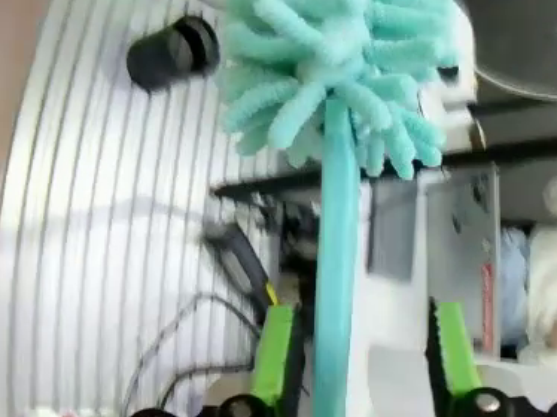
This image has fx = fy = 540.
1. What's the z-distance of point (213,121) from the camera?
Roughly 82 cm
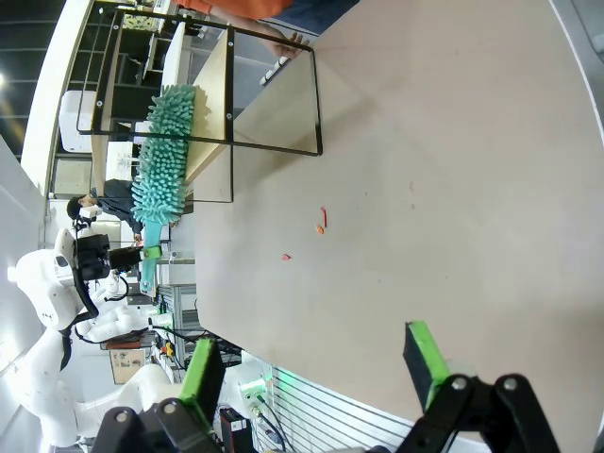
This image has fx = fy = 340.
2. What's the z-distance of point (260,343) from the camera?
Roughly 73 cm
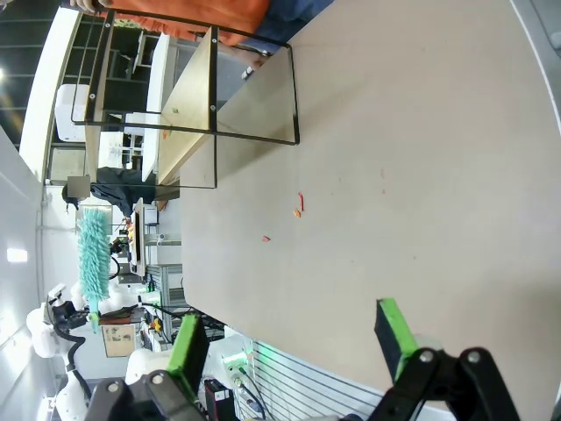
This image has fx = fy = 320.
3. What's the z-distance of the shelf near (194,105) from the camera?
Roughly 50 cm
